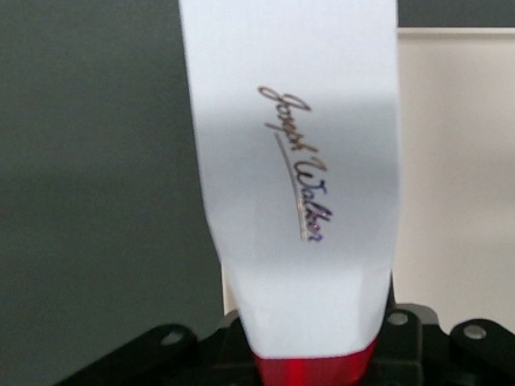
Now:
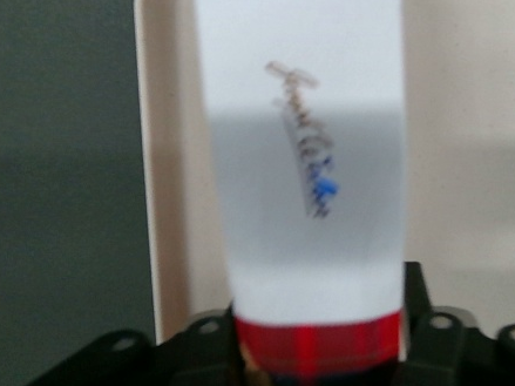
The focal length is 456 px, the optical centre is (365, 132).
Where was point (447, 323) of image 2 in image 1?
on the gripper
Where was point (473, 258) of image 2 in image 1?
[420, 236]
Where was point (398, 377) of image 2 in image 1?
on the gripper
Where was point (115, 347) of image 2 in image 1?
on the gripper
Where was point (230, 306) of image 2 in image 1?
on the gripper
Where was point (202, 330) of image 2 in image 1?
on the gripper
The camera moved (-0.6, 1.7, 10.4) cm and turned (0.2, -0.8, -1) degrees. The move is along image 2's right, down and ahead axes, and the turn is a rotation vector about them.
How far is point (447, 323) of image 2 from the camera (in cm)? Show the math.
Same point in image 1: it moves with the camera, so can't triangulate
Depth: about 11.3 cm
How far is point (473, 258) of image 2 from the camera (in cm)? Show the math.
Same point in image 1: (420, 236)
Lens distortion: small
With the camera's turn undone = (420, 236) rotated by (-0.2, 0.8, 1) degrees = (425, 239)
Disparity in x = 425 - 473 = -48 px
Pixels from centre = 425 - 365 = 60 px
Depth = (focal length * move right - pixels from centre * move ahead) / disparity = (456 * (-0.6) - 60 * 10.4) / (-48) = (-273.6 - 624) / (-48) = -897.6 / (-48) = 18.7 cm
